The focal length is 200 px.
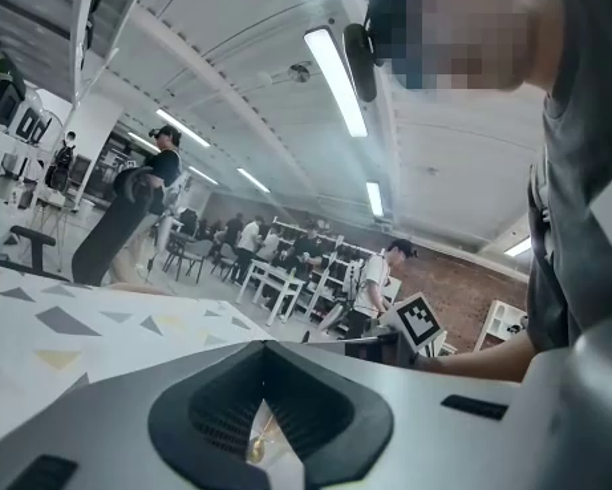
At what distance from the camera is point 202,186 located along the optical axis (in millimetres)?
4794

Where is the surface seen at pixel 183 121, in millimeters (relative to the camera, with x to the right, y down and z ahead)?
(-2496, -2693, 3307)

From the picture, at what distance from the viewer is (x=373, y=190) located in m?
3.133

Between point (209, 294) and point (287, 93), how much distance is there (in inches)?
121.60

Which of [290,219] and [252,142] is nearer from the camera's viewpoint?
[252,142]

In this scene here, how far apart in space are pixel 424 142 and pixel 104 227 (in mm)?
3031

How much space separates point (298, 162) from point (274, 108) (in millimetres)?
1472

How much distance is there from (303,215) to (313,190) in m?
0.646

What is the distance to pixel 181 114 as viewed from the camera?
306.9 centimetres

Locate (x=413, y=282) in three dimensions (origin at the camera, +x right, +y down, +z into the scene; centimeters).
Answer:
(222.1, 75.6, 401.3)

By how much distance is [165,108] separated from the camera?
2.880 metres

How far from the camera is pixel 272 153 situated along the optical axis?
3.779 meters

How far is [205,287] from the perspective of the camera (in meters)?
3.000

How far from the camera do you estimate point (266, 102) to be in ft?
7.923

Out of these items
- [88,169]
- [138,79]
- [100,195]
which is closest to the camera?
[138,79]

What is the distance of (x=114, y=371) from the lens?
0.187 meters

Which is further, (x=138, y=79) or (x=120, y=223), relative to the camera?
(x=138, y=79)

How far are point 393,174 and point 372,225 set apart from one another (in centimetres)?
165.4

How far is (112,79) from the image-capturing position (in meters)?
1.825

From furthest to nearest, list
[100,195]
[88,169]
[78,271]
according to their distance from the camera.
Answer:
[100,195]
[88,169]
[78,271]

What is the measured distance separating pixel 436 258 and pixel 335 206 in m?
2.415

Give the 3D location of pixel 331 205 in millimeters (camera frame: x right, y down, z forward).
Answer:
(590, -906, 4594)

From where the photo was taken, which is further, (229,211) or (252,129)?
(229,211)
